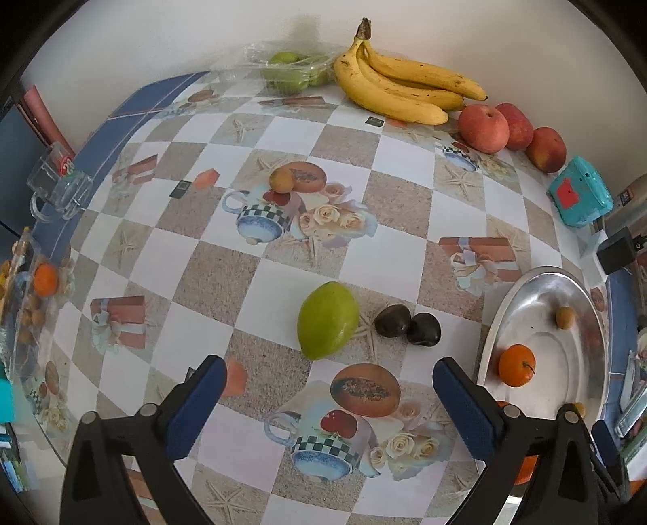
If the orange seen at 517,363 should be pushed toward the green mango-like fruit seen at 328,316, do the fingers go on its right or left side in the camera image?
right
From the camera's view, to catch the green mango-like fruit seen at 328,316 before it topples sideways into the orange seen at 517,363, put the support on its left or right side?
right
